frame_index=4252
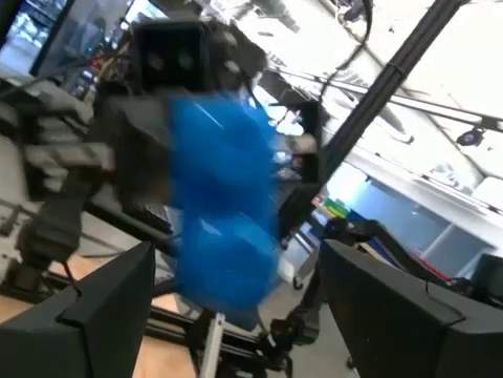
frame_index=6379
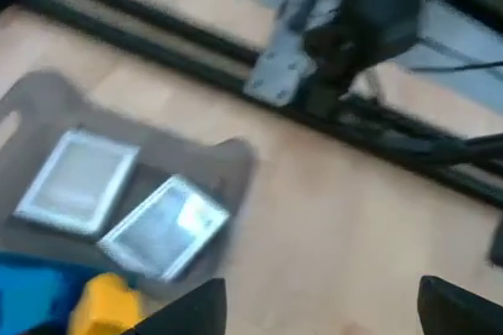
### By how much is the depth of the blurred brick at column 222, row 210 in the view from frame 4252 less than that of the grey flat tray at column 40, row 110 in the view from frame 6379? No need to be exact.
22 centimeters.

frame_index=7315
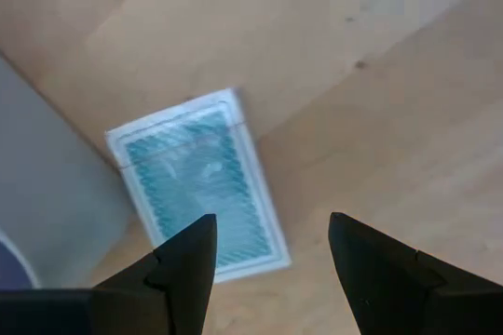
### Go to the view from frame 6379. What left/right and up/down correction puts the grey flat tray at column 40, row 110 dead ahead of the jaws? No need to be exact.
Left 22 centimeters; up 3 centimeters.

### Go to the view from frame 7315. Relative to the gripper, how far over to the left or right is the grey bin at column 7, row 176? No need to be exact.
Left 10 centimeters.

